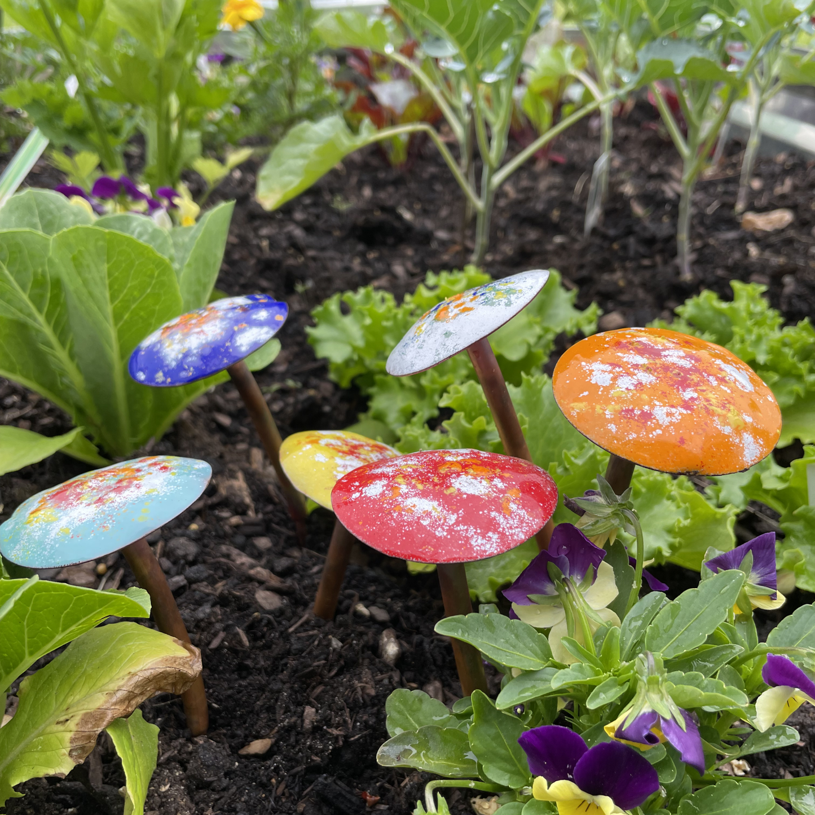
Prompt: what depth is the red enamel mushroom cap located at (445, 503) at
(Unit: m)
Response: about 0.310 m

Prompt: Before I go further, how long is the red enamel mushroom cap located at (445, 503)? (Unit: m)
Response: about 0.070 m

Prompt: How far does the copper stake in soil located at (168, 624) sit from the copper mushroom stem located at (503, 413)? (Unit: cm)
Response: about 14.9 cm

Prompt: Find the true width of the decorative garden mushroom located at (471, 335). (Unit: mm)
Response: about 62 mm

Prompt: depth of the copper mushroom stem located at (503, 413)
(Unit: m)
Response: about 0.377 m

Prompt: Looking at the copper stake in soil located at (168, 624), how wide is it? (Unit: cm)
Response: about 0.9 cm

